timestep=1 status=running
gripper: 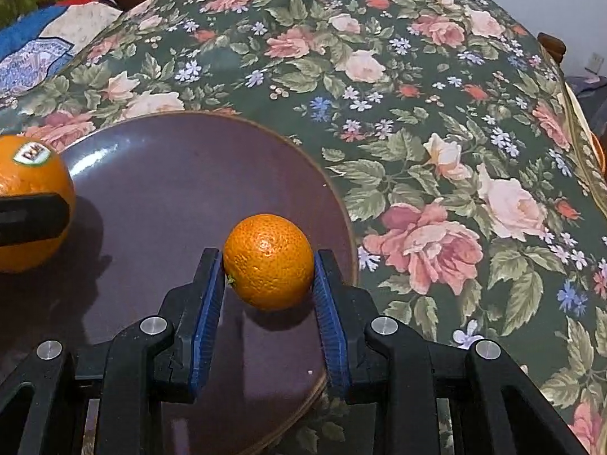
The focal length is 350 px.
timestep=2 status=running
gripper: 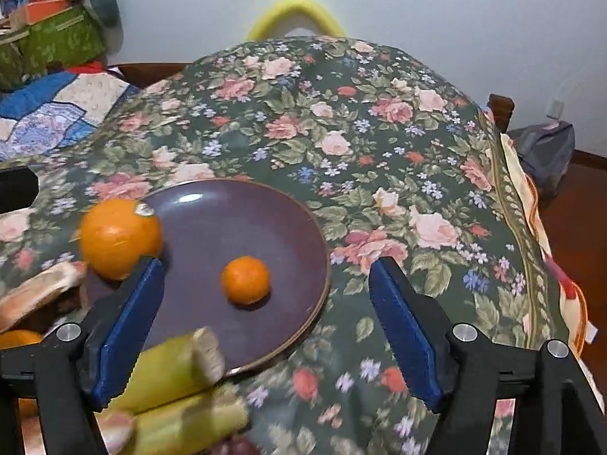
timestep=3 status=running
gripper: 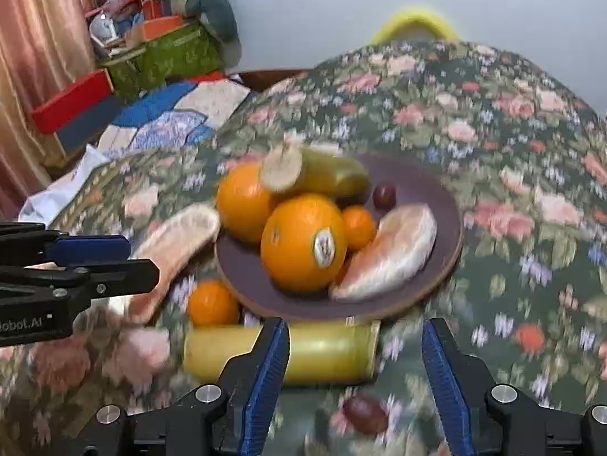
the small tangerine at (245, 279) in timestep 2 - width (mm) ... 34
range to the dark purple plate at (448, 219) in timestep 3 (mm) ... 261
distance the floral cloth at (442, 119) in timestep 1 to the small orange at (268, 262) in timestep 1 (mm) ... 187
